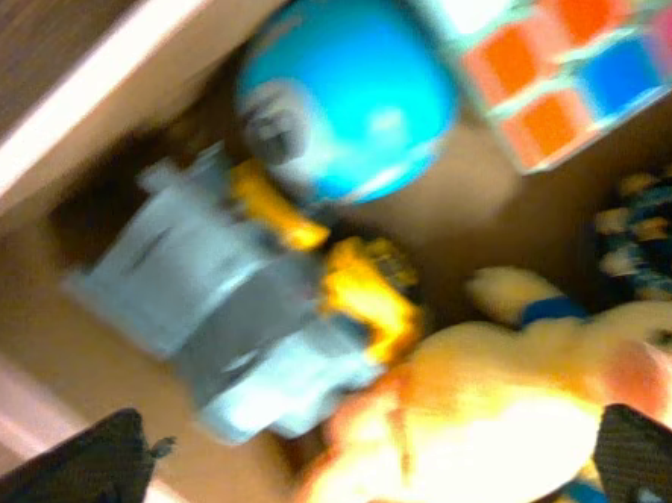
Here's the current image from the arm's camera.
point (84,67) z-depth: 9 cm
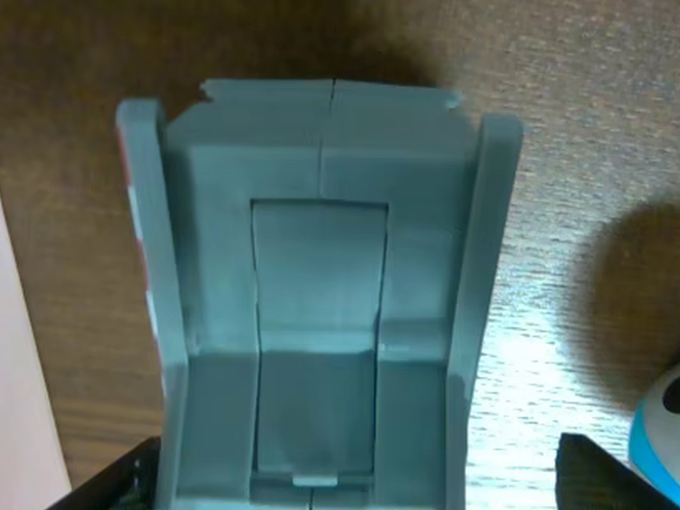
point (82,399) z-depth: 17 cm
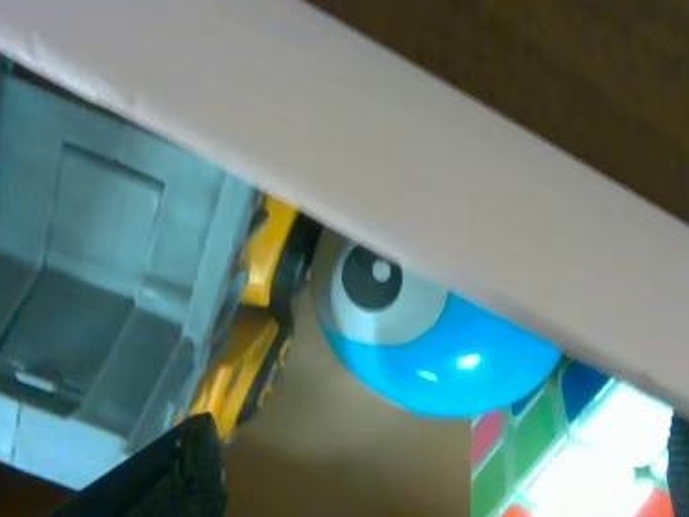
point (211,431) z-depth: 10 cm
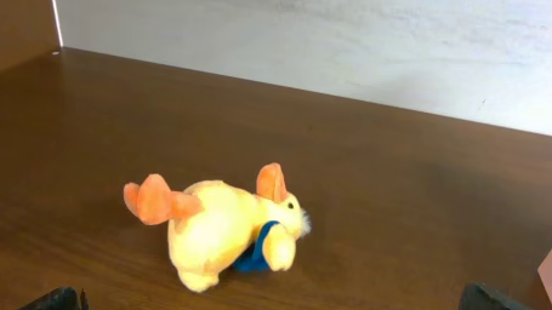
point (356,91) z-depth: 62 cm
